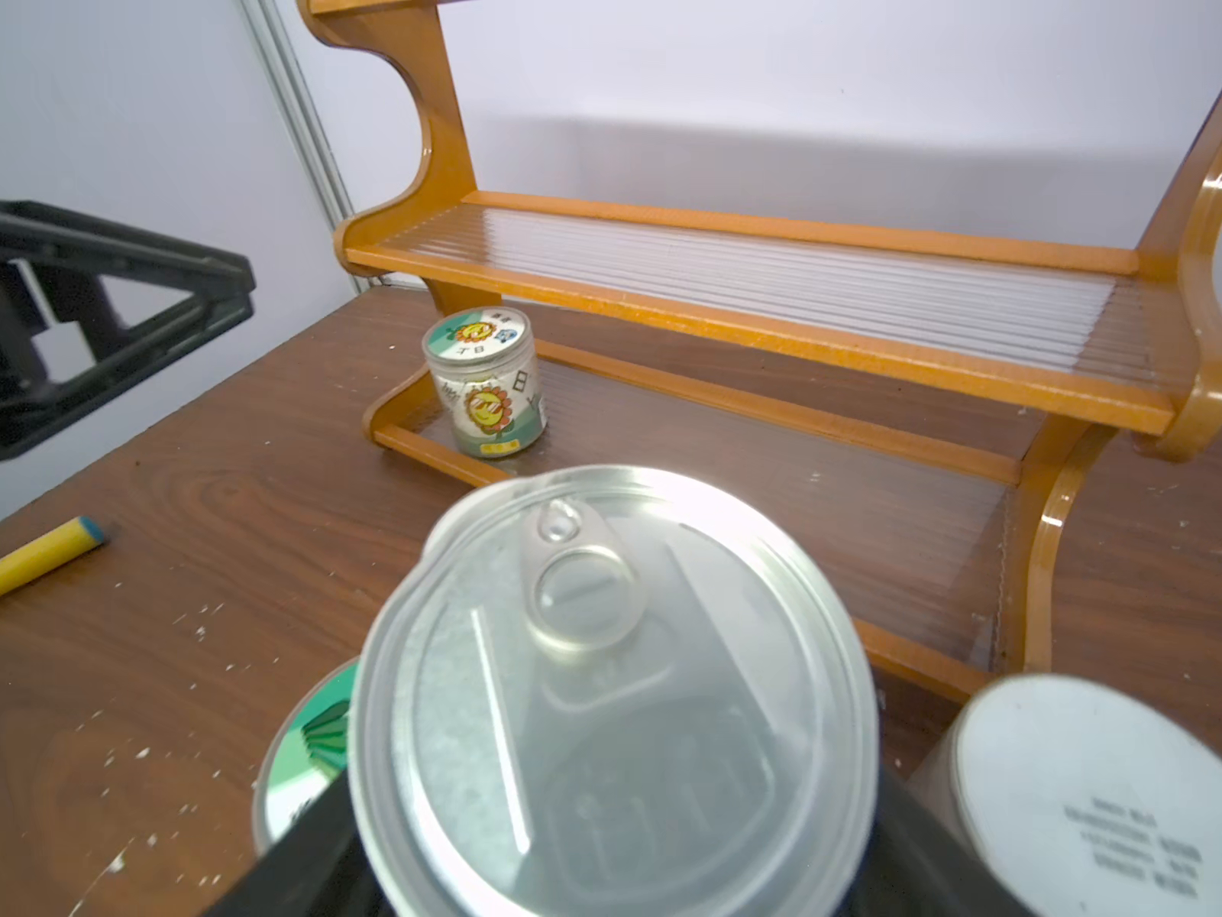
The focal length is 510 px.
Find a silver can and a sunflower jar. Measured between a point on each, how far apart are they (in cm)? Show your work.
Silver can: pixel (652, 775), depth ~ 7.2 cm
Sunflower jar: pixel (479, 341), depth ~ 38.6 cm
Difference across the image ~ 15.6 cm
Depth difference = 38.6 - 7.2 = 31.4 cm
Total distance = sqrt(difference across the image**2 + depth difference**2) = sqrt(15.6**2 + 31.4**2) = 35.1 cm
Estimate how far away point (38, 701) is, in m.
0.332
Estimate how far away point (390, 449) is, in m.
0.479
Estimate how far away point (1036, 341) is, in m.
0.220
